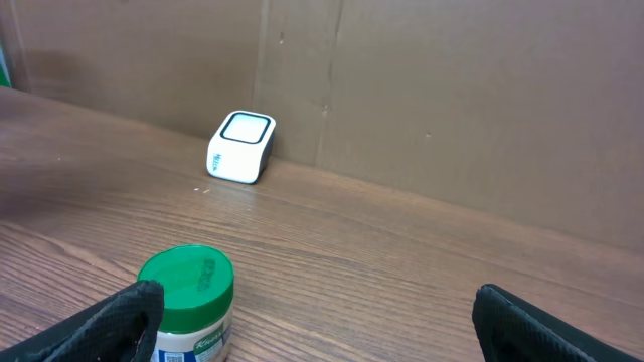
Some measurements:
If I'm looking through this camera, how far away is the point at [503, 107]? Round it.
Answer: 54 centimeters
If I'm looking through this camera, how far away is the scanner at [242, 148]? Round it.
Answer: 53 centimeters
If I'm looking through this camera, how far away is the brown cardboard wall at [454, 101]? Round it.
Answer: 55 centimeters
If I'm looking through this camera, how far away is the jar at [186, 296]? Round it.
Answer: 22 centimeters
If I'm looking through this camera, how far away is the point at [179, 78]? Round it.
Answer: 68 centimeters
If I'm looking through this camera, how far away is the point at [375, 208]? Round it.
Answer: 55 centimeters
